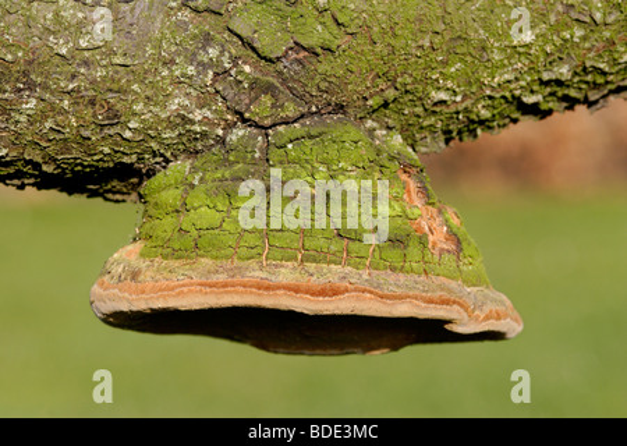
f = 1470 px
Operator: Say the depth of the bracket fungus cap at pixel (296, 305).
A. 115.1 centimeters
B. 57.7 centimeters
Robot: B.
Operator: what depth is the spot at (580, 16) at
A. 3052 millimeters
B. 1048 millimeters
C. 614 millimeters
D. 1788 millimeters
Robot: C.
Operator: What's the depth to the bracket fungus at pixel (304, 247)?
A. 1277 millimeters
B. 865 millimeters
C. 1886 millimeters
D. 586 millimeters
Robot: D.
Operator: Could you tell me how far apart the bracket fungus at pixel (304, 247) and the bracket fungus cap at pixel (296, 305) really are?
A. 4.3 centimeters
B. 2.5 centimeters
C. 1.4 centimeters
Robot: B.
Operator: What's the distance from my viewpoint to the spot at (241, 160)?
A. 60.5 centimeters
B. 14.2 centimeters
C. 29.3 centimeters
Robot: A.
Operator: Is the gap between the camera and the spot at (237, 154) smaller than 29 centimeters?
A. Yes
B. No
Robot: B.
